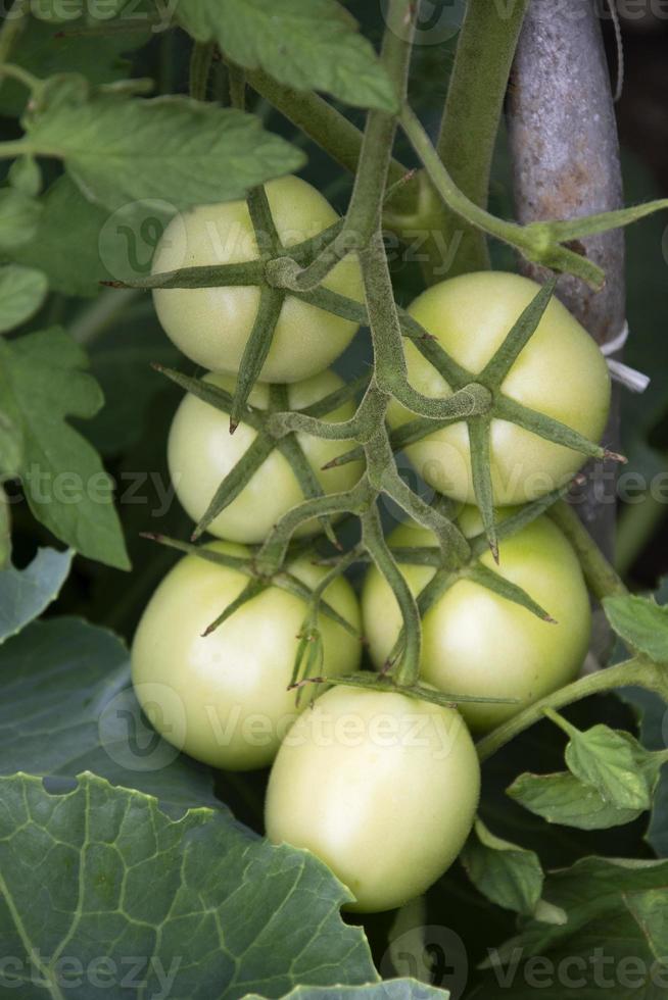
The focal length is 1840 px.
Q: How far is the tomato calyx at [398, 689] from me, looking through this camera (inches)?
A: 18.0 inches
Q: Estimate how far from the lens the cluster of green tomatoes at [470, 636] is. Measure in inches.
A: 18.5 inches
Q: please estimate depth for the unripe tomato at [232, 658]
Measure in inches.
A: 18.7 inches
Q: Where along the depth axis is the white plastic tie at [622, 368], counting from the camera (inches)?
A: 20.4 inches
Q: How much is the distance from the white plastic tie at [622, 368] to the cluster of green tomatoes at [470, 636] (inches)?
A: 3.9 inches
